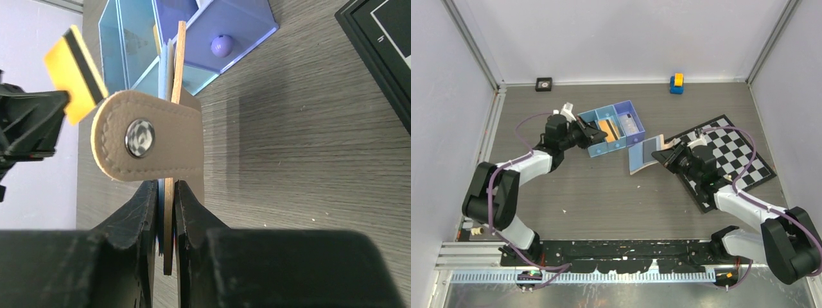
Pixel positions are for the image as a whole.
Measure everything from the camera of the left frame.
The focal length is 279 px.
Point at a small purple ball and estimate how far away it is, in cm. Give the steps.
Pixel: (222, 45)
Edge pixels: (210, 46), (233, 46)
Span in the image = 233 − 210 = 23 px
Real span ≈ 2.0 cm
Depth = focal length × real span ÷ span in the image = 279 × 2.0 ÷ 23 = 24.3 cm
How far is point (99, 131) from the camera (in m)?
0.07
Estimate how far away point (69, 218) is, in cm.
79.3
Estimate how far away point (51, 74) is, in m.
0.28
